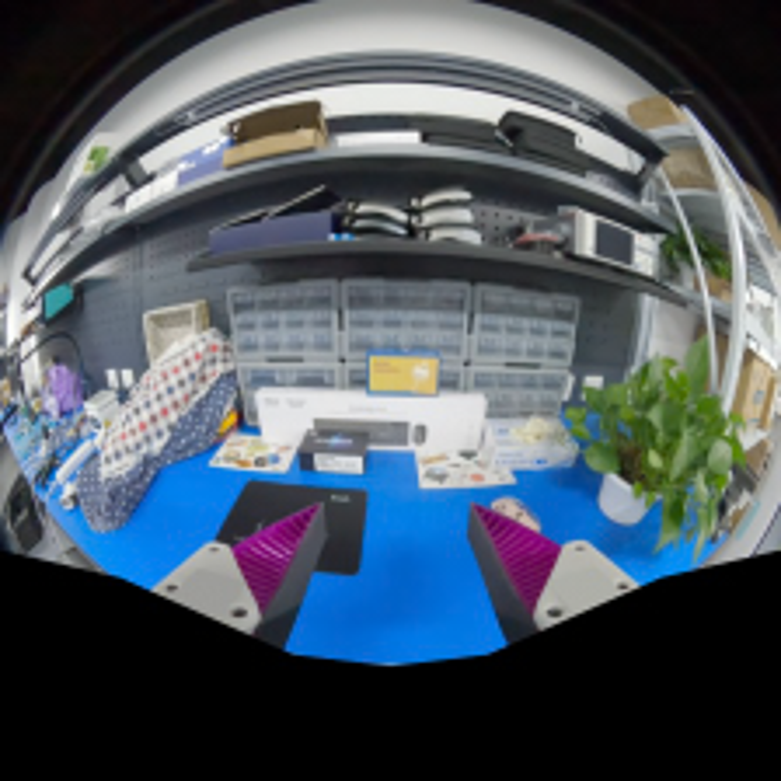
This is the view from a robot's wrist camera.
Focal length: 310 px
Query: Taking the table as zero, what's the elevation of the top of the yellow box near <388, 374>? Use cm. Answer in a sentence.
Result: The top of the yellow box near <388, 374> is 23.0 centimetres above the table.
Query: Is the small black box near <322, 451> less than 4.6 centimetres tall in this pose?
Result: no
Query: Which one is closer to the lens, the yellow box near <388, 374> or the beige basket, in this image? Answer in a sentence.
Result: In the comparison between the yellow box near <388, 374> and the beige basket, the closer to the camera is the yellow box.
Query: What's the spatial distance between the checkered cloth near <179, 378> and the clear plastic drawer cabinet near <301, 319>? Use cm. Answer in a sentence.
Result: Going straight from the checkered cloth near <179, 378> to the clear plastic drawer cabinet near <301, 319> covers 35.0 centimetres.
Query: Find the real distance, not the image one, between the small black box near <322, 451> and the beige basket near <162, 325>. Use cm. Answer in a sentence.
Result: In the real scene, the small black box near <322, 451> and the beige basket near <162, 325> are separated by 77.7 centimetres, point to point.
